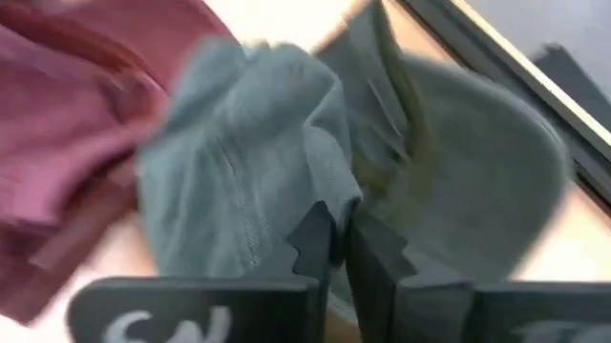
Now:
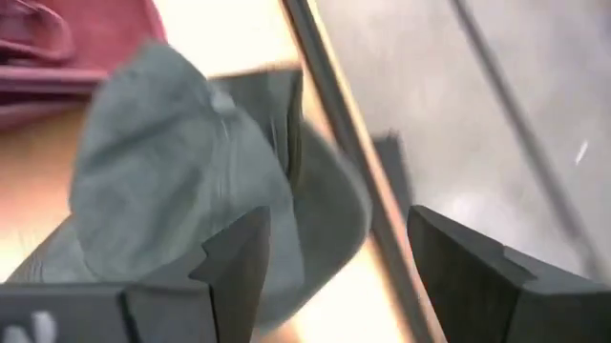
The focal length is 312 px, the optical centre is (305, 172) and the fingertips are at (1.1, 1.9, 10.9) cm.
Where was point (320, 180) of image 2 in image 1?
[460, 122]
